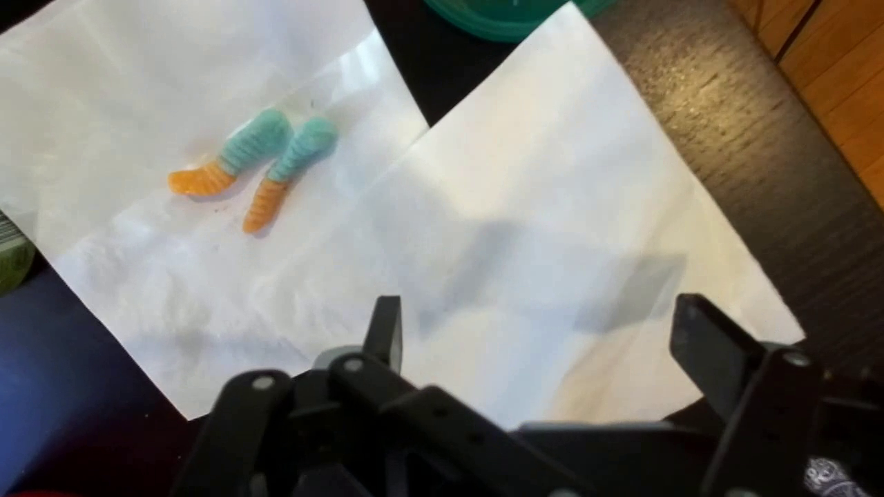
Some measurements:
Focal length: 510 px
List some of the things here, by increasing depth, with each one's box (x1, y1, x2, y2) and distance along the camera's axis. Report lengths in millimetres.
1. blue orange gummy worm: [243, 118, 338, 233], 191 mm
2. blue orange gummy worm: [168, 108, 292, 196], 192 mm
3. white paper sheet: [0, 0, 801, 427], 204 mm

